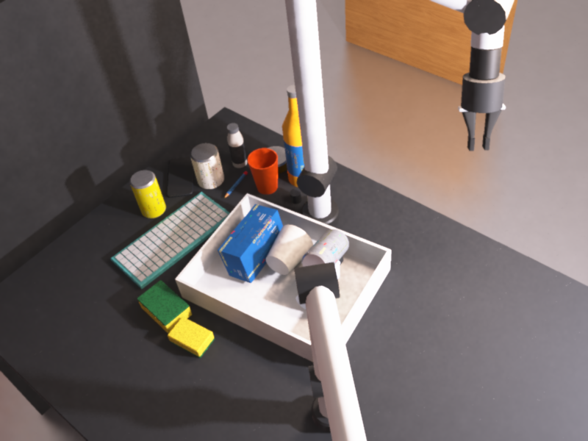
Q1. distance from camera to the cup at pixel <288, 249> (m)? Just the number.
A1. 1.47

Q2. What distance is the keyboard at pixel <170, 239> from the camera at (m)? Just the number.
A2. 1.60

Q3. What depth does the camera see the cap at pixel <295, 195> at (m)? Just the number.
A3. 1.65

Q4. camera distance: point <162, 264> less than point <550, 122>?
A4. Yes.

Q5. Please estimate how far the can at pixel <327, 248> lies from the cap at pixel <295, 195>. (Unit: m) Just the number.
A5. 0.29

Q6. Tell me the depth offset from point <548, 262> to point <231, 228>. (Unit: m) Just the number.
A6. -0.75

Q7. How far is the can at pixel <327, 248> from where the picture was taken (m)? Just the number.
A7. 1.39

